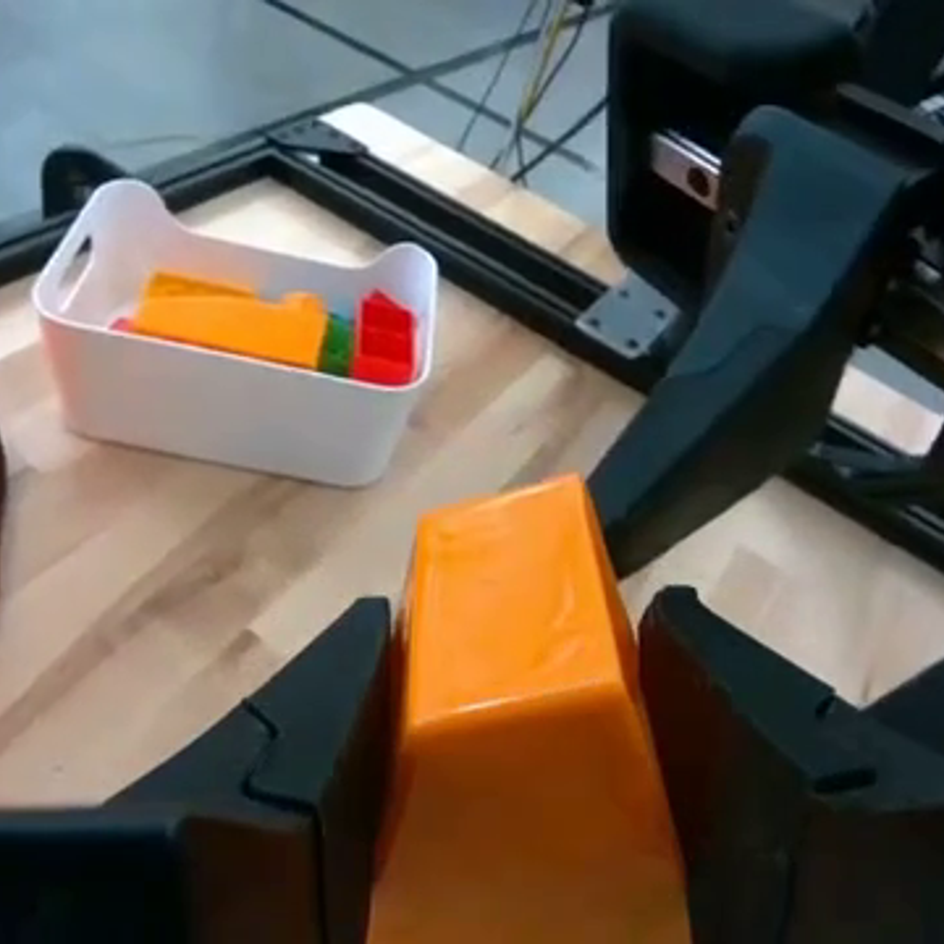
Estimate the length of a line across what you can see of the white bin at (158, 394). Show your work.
Actual span ≈ 19.7 cm
Edge pixels: (33, 291), (426, 381)
Span in pixels = √((426 - 33)² + (381 - 291)²) = 403 px
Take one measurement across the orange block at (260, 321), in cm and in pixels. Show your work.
Actual span ≈ 9.3 cm
Edge pixels: (149, 299), (324, 334)
Span in pixels = √((324 - 149)² + (334 - 299)²) = 178 px
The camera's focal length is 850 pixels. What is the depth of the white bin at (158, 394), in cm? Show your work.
Distance from the camera = focal length × actual span / span in pixels = 850 × 19.7 / 403 = 41.6 cm
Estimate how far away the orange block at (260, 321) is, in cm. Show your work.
Distance from the camera = focal length × actual span / span in pixels = 850 × 9.3 / 178 = 44.4 cm
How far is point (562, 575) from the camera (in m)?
0.085
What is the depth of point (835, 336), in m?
0.132
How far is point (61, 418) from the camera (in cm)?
46.2
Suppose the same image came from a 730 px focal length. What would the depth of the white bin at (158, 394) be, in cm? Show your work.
Distance from the camera = focal length × actual span / span in pixels = 730 × 19.7 / 403 = 35.7 cm
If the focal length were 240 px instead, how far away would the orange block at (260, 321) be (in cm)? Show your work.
Distance from the camera = focal length × actual span / span in pixels = 240 × 9.3 / 178 = 12.5 cm
